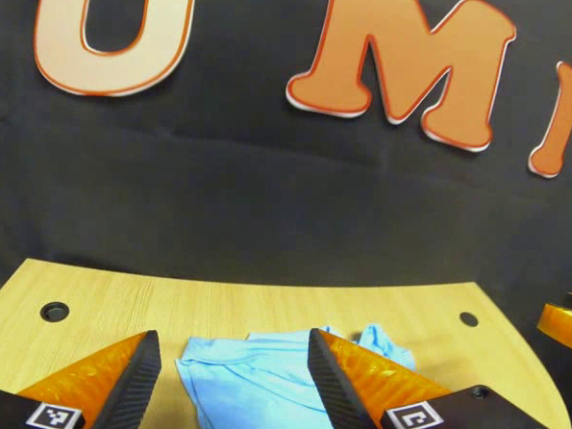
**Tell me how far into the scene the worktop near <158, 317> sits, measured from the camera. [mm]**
I'd say 463 mm.

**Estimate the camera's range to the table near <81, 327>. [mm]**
Close to 388 mm.

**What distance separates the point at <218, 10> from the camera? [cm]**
32.2 cm, roughly.

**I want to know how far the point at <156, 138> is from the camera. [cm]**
The camera is 41.2 cm from the point at <156, 138>.

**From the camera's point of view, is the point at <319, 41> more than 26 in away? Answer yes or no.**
no

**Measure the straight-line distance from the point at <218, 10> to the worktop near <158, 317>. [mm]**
552 mm or so.

